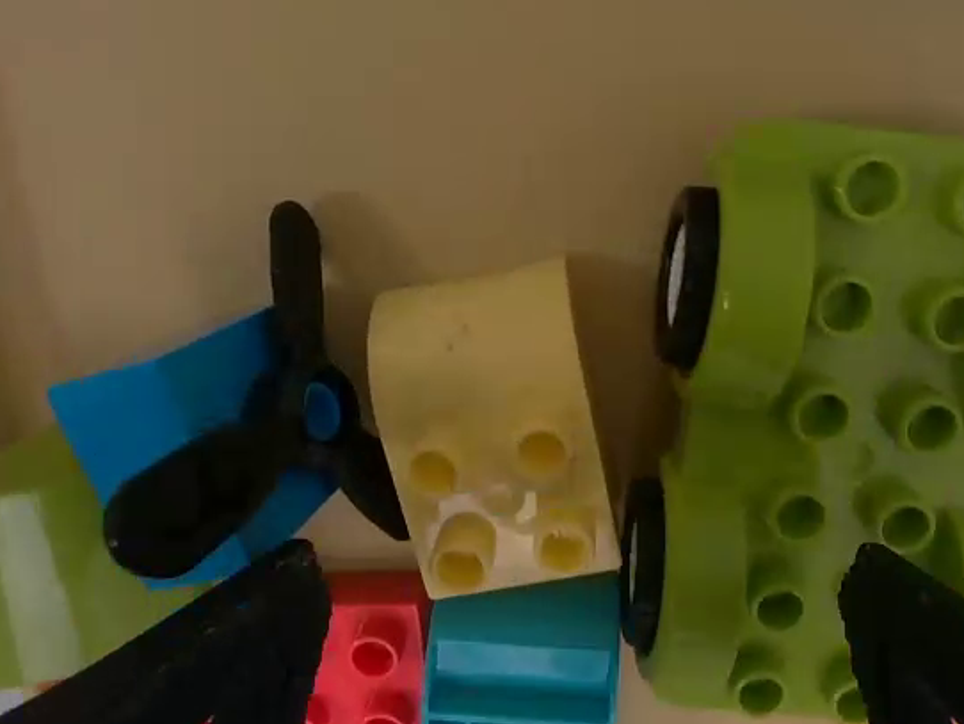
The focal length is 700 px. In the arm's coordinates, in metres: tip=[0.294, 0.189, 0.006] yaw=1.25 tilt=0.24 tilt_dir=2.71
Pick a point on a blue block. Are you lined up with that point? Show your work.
Blue block: pixel (522, 660)
Where the gripper would land: (580, 531)
Gap right in the image ≈ -0.010 m
Gap up in the image ≈ -0.024 m
Image right, in the arm's axes = (cos(yaw), sin(yaw)) = (cos(1.25), sin(1.25)) = (0.315, 0.949)
Image up, in the arm's axes = (-sin(yaw), cos(yaw)) = (-0.949, 0.315)
Move = gap right · image right + gap up · image up = -0.010 · (0.315, 0.949) + (-0.024) · (-0.949, 0.315) = (0.020, -0.017) m
Goal = tip + move = (0.294, 0.189) + (0.020, -0.017) = (0.314, 0.172) m
Distance to move = √(0.020² + (-0.017)²) = 0.026 m
Lined up (within 0.02 m)? 0.026 ≥ 0.02, so no
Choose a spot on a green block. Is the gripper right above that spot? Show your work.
Green block: pixel (68, 607)
Where the gripper would land: (580, 531)
Gap right in the image ≈ -0.076 m
Gap up in the image ≈ -0.007 m
Image right, in the arm's axes = (cos(yaw), sin(yaw)) = (cos(1.25), sin(1.25)) = (0.315, 0.949)
Image up, in the arm's axes = (-sin(yaw), cos(yaw)) = (-0.949, 0.315)
Move = gap right · image right + gap up · image up = -0.076 · (0.315, 0.949) + (-0.007) · (-0.949, 0.315) = (-0.017, -0.074) m
Goal = tip + move = (0.294, 0.189) + (-0.017, -0.074) = (0.277, 0.115) m
Distance to move = √((-0.017)² + (-0.074)²) = 0.076 m
Lined up (within 0.02 m)? 0.076 ≥ 0.02, so no
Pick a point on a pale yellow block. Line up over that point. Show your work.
Pale yellow block: pixel (482, 411)
Where the gripper would land: (580, 531)
Gap right in the image ≈ -0.014 m
Gap up in the image ≈ 0.020 m
Image right, in the arm's axes = (cos(yaw), sin(yaw)) = (cos(1.25), sin(1.25)) = (0.315, 0.949)
Image up, in the arm's axes = (-sin(yaw), cos(yaw)) = (-0.949, 0.315)
Move = gap right · image right + gap up · image up = -0.014 · (0.315, 0.949) + 0.020 · (-0.949, 0.315) = (-0.023, -0.007) m
Goal = tip + move = (0.294, 0.189) + (-0.023, -0.007) = (0.271, 0.182) m
Distance to move = √((-0.023)² + (-0.007)²) = 0.024 m
Already lined up (within 0.02 m)? 0.024 ≥ 0.02, so no
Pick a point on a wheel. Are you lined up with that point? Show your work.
Wheel: pixel (689, 271)
Where the gripper would land: (580, 531)
Gap right in the image ≈ 0.015 m
Gap up in the image ≈ 0.042 m
Image right, in the arm's axes = (cos(yaw), sin(yaw)) = (cos(1.25), sin(1.25)) = (0.315, 0.949)
Image up, in the arm's axes = (-sin(yaw), cos(yaw)) = (-0.949, 0.315)
Move = gap right · image right + gap up · image up = 0.015 · (0.315, 0.949) + 0.042 · (-0.949, 0.315) = (-0.035, 0.027) m
Goal = tip + move = (0.294, 0.189) + (-0.035, 0.027) = (0.259, 0.216) m
Distance to move = √((-0.035)² + 0.027²) = 0.044 m
Lined up (within 0.02 m)? 0.044 ≥ 0.02, so no
